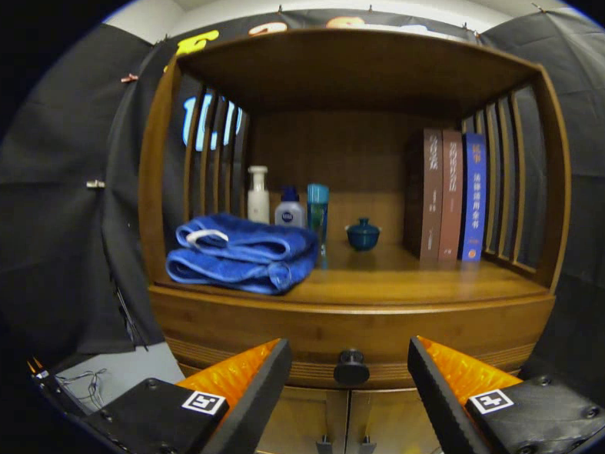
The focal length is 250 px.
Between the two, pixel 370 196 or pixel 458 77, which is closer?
pixel 458 77

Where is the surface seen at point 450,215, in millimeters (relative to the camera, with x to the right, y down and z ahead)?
(254, -26, 382)

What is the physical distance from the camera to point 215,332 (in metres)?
0.27

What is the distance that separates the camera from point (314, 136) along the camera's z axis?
574mm

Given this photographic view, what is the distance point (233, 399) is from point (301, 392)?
0.26 m

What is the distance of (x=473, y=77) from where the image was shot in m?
0.27

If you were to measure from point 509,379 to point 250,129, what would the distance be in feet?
2.21

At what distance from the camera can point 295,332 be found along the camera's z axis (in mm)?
246

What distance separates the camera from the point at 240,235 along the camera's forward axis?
337 millimetres

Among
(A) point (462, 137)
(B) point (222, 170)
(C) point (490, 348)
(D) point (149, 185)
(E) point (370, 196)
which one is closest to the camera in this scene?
(C) point (490, 348)

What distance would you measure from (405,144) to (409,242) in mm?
274

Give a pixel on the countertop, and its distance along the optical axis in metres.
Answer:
[393,282], 0.300 metres

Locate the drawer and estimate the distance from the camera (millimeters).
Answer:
[354, 335], 235 millimeters

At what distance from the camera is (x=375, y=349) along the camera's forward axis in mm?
234

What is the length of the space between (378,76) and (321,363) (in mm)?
504

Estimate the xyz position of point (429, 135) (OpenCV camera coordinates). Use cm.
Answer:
(21.4, -19.1, 37.7)

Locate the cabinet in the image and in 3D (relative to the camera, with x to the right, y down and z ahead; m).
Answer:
[549,185], at (0.313, -0.073, 0.205)

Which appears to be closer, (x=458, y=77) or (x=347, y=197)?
(x=458, y=77)

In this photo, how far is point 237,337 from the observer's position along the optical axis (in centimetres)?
26.0

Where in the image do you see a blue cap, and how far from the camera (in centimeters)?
(290, 194), 49.5 centimeters

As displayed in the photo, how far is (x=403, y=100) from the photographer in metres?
0.45
